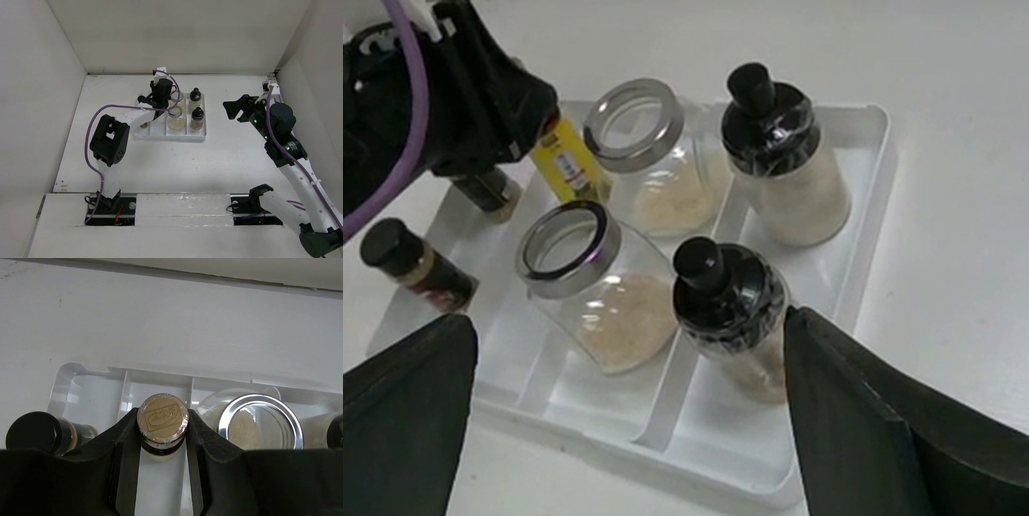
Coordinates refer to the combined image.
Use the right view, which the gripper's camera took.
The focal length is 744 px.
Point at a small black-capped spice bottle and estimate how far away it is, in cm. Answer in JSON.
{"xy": [412, 258], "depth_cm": 53.9}
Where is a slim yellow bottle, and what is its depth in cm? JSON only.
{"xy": [566, 165], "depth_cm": 53.1}
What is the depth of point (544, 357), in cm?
54.5
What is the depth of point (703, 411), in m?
0.48
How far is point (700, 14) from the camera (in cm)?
68.5
